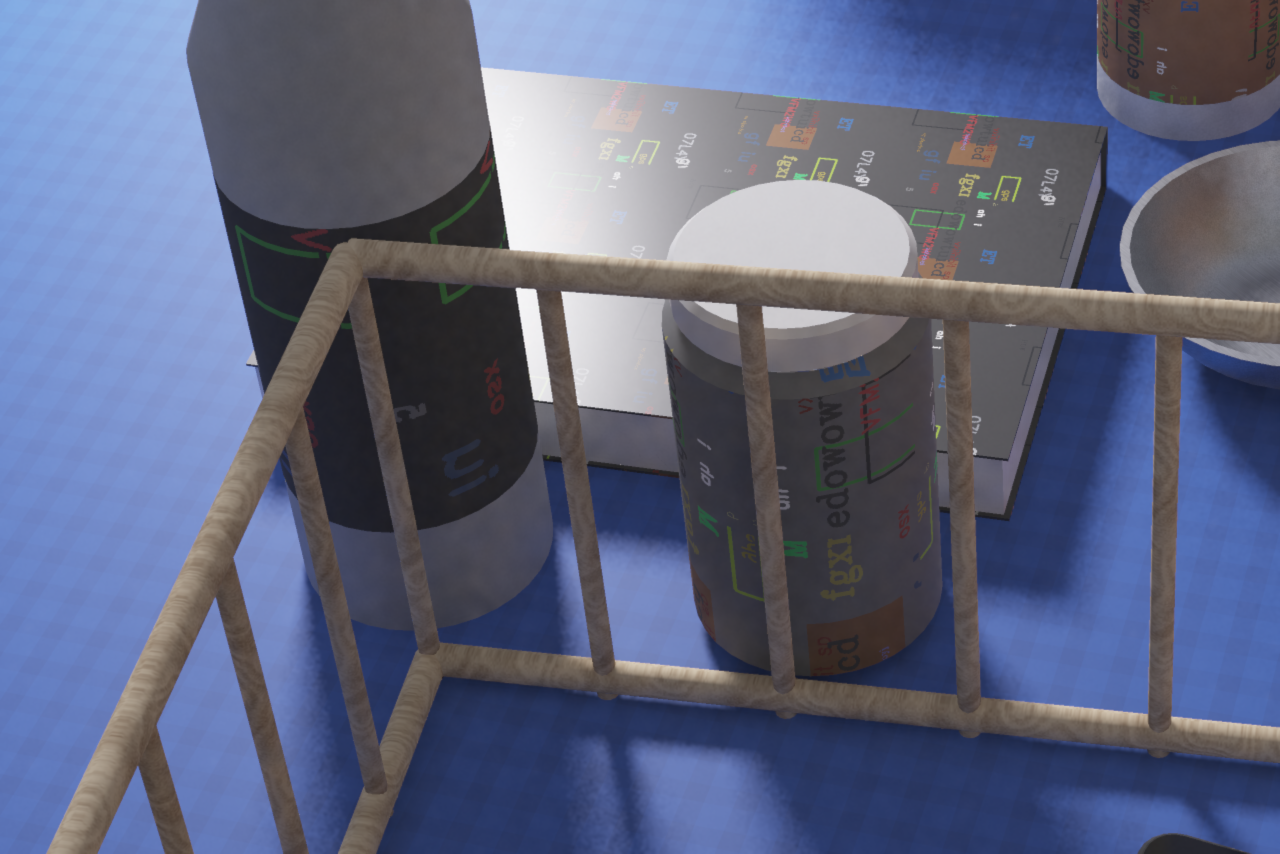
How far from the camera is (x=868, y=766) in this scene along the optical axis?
846mm

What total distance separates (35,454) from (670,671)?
0.24m

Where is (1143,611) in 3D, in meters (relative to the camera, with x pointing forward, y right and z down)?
(0.880, 0.144, 0.053)

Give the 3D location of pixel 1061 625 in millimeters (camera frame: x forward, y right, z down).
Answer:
(879, 121, 57)

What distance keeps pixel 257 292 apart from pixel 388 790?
5.55 inches

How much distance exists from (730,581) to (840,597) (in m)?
0.03

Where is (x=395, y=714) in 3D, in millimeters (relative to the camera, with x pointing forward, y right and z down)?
(863, -69, 81)

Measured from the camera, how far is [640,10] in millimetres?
1132

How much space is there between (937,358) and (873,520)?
4.52 inches

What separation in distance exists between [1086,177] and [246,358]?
27.9cm

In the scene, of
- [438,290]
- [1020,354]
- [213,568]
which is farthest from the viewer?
[1020,354]

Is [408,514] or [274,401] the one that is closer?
[274,401]

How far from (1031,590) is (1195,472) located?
70mm

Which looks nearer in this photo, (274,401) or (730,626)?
(274,401)

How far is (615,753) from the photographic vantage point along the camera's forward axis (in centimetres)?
85.8

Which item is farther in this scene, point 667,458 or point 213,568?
point 667,458

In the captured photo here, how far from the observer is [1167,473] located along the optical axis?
0.77 metres

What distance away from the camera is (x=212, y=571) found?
699mm

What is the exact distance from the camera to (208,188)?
107.5 centimetres

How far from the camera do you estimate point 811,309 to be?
758 millimetres

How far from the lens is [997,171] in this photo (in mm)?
998

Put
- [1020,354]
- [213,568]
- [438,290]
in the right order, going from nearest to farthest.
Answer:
[213,568]
[438,290]
[1020,354]

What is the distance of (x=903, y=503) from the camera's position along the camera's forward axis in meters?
0.83
